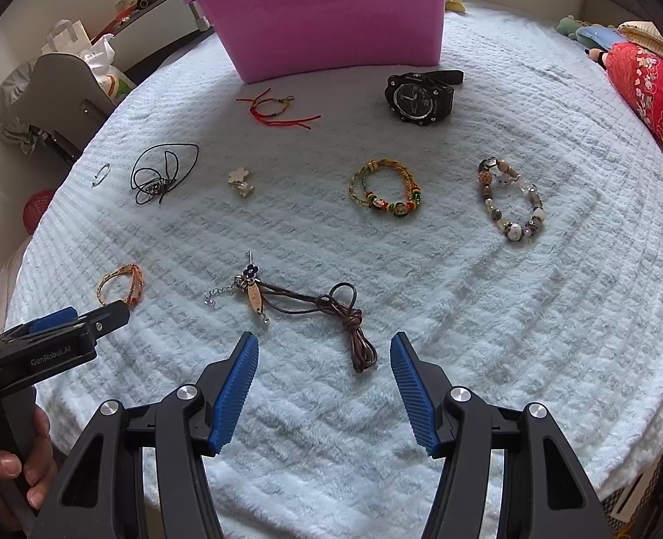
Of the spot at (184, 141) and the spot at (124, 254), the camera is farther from the spot at (184, 141).
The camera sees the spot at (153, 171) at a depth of 278 millimetres.
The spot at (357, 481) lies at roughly 113 millimetres from the camera.
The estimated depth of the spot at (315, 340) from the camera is 154 millimetres.
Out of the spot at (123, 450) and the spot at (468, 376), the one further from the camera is the spot at (468, 376).
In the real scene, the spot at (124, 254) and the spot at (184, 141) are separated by 170 millimetres, point to point.
